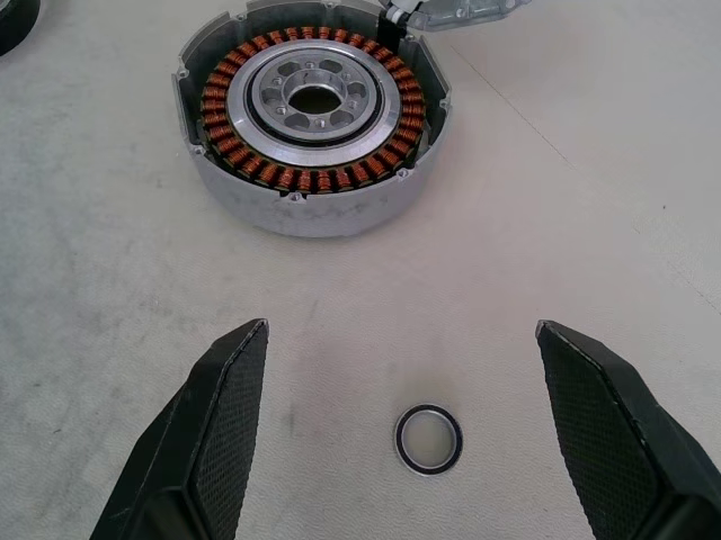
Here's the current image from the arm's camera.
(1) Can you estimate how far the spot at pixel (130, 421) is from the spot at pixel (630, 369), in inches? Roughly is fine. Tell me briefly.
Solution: About 5 inches apart.
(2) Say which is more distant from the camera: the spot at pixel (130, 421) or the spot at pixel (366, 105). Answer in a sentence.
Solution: I think the spot at pixel (366, 105).
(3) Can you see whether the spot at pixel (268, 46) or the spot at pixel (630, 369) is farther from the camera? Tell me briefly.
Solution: Looks like the spot at pixel (268, 46).
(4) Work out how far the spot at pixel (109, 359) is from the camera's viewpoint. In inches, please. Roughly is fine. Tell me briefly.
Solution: Approximately 5 inches.
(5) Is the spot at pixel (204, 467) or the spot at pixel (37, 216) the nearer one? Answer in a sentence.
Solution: The closer one is the spot at pixel (204, 467).
